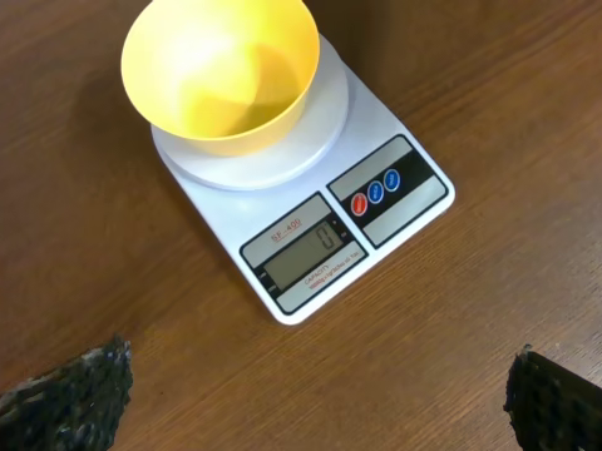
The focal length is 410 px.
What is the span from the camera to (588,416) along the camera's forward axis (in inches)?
2.67

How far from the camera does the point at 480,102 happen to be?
314 millimetres

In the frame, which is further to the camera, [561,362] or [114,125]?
[114,125]

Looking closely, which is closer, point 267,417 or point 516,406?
point 516,406

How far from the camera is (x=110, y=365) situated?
0.090 m

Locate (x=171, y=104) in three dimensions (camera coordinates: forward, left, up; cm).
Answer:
(28.2, 8.8, 8.2)

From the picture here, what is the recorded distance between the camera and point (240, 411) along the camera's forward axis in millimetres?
263

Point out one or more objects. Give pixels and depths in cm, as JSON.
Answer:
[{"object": "scale", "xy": [314, 238], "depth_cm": 27.4}]

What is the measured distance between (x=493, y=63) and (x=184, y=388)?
0.340 meters

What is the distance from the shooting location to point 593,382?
24.9 centimetres

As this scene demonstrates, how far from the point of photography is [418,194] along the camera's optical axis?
279 mm

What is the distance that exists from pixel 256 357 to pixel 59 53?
31.4 cm

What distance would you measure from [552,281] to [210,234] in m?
0.244

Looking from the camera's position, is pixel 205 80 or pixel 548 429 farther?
pixel 205 80

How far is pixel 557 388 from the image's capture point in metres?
0.077

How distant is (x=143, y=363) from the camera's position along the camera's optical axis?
0.278 meters

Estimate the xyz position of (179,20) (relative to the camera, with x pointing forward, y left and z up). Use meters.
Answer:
(0.274, 0.080, 0.136)
